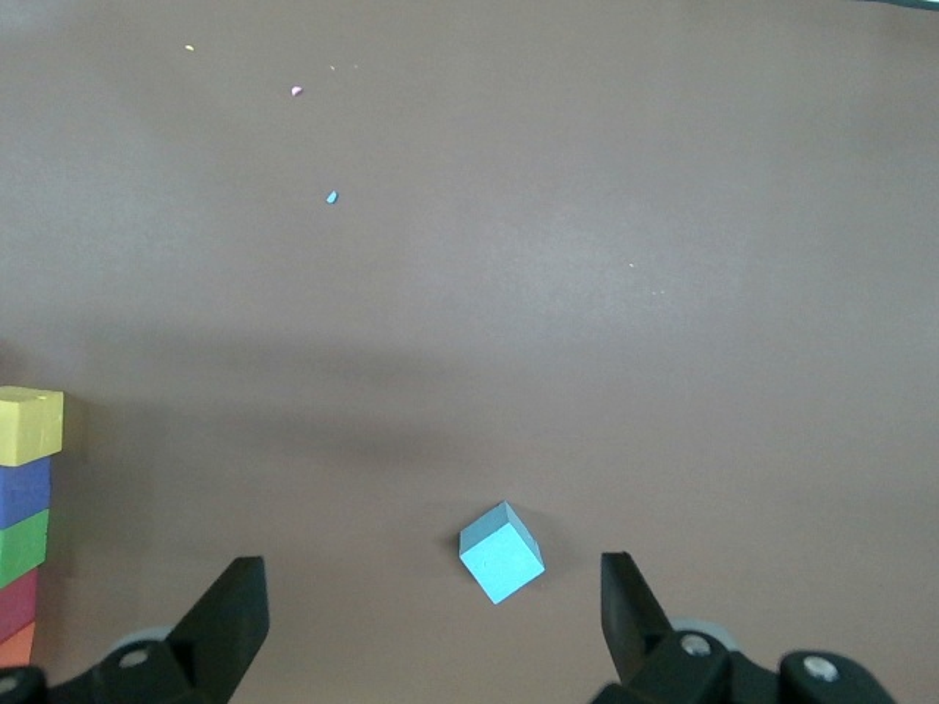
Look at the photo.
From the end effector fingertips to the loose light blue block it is 38.7 cm.
